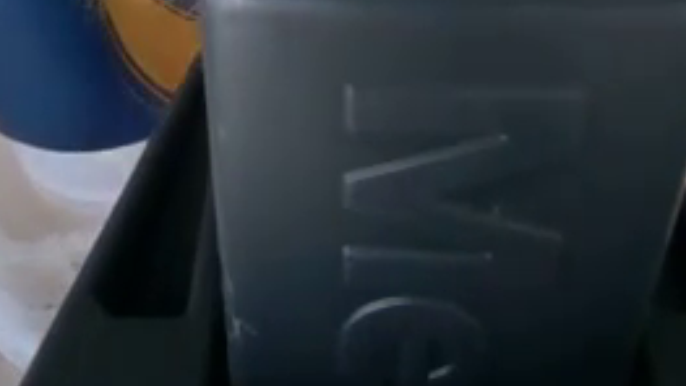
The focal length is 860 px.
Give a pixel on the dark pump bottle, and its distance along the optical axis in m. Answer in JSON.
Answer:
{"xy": [462, 147], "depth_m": 0.058}

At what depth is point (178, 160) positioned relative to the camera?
98 mm

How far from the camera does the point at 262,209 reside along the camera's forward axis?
6.1 cm

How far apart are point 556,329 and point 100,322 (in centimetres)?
4.0

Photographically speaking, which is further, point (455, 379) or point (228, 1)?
point (455, 379)

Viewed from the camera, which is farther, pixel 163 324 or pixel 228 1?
pixel 163 324

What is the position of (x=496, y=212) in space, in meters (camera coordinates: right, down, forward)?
(0.011, 0.001, 0.061)

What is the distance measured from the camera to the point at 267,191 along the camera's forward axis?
0.198ft

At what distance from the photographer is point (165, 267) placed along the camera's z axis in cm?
8.8

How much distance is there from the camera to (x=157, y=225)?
91 millimetres

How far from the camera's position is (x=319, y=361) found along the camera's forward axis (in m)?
0.071

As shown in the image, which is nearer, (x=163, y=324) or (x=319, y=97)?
(x=319, y=97)

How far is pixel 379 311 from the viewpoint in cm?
6.7

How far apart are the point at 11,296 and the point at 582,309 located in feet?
0.410

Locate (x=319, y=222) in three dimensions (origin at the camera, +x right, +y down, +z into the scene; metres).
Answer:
(-0.002, 0.002, 0.062)

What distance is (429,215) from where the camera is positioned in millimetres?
62

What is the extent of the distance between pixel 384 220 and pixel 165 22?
104 mm
